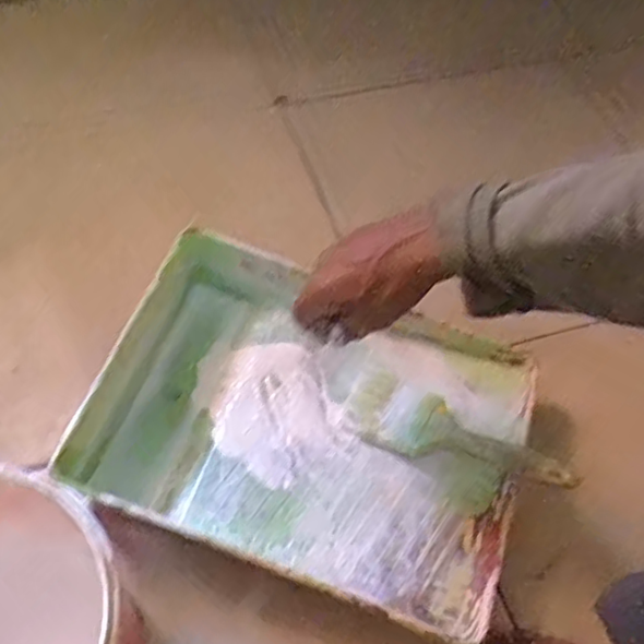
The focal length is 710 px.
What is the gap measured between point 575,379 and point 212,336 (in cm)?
33.8

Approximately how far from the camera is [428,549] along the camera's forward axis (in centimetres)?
57.1

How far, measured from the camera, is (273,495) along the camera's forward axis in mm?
593

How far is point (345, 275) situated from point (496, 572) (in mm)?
267

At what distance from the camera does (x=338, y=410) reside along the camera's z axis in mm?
640

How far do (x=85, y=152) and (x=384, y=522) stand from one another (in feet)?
1.718

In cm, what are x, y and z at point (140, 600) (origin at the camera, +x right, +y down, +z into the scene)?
(-14.5, 22.3, 54.6)

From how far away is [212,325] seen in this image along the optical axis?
693mm

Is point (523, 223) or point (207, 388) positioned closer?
point (523, 223)

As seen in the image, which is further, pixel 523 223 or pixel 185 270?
pixel 185 270

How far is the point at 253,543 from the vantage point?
565mm

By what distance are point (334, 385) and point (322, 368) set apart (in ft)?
0.073

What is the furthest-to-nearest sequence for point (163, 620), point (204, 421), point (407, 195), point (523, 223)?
point (407, 195)
point (204, 421)
point (163, 620)
point (523, 223)

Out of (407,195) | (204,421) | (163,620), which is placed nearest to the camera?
(163,620)

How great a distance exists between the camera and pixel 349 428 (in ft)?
2.069

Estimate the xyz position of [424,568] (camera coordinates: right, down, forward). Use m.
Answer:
(0.082, 0.197, 0.562)

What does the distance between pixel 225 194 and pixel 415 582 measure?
52.3 cm

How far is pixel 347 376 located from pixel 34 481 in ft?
1.020

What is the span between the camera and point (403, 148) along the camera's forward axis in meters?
0.805

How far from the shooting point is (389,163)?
0.842 metres

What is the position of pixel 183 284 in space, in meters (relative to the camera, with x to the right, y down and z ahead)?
(-0.130, -0.035, 0.663)

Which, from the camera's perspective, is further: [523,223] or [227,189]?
[227,189]

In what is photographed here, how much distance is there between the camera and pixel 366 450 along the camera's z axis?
621 millimetres
